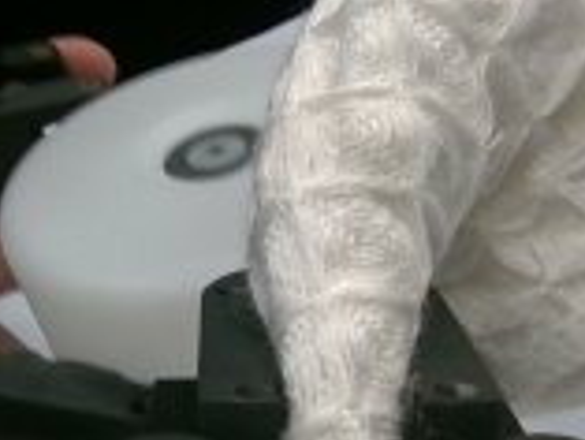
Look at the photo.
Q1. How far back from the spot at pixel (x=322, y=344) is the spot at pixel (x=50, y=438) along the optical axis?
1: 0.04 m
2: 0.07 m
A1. 1

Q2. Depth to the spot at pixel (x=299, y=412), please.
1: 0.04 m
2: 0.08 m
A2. 2

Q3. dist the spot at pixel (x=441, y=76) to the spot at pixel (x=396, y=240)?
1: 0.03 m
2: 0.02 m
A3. 2

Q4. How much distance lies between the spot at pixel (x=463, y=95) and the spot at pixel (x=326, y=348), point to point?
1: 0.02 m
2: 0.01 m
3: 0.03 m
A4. 3

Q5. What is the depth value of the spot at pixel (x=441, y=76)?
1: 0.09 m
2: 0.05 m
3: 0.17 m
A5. 1

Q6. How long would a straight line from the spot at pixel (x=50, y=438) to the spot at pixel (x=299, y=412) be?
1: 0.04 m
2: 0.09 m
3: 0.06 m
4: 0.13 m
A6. 3

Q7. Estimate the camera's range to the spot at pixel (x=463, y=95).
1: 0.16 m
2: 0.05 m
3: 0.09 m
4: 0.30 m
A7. 3

